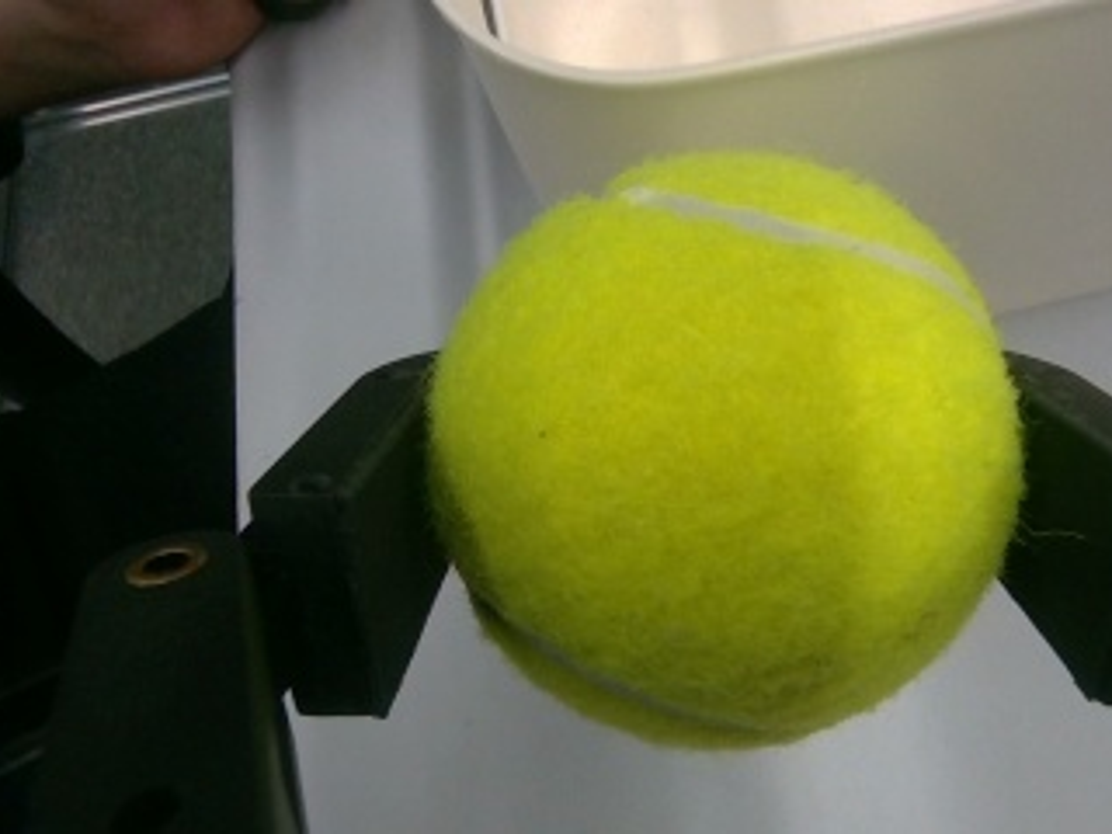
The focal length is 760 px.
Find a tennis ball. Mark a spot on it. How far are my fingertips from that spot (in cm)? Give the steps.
Where the fingertips would meet: pixel (715, 460), depth ≈ 11.2 cm
Tennis ball: pixel (721, 401), depth ≈ 6.9 cm
Ahead = object depth - fingertip depth = 6.9 - 11.2 = -4.3 cm
Right of the fingertips ≈ -0.3 cm
Down from the fingertips ≈ -0.8 cm
Straight-line distance = sqrt(ahead^2 + right^2 + down^2) = sqrt((-4.3)^2 + (-0.3)^2 + (-0.8)^2) = 4.4 cm
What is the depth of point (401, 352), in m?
0.257
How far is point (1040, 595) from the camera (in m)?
0.088
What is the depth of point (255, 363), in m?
0.264
